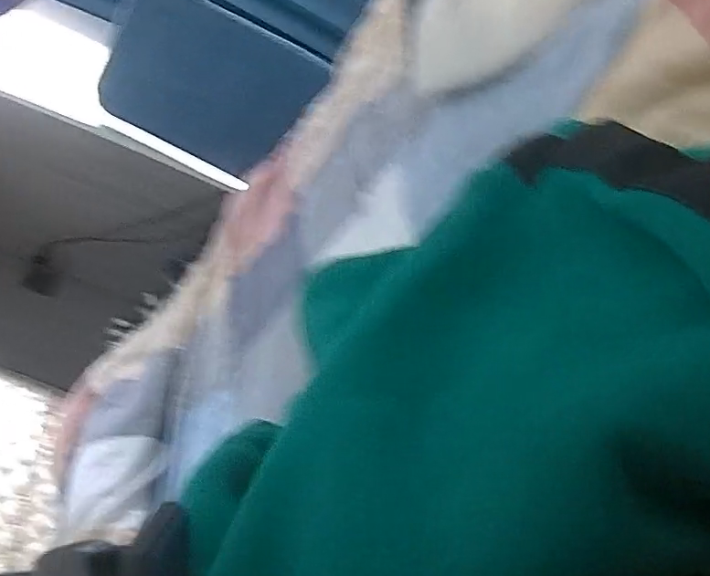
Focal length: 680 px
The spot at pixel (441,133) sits 0.52 meters from the camera.
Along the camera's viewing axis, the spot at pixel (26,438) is 1.23 meters out.
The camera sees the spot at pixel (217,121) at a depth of 1.67 meters.
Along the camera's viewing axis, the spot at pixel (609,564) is 0.07 meters out.
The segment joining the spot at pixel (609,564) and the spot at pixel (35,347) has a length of 1.60 meters.
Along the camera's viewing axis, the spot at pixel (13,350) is 1.42 meters out.
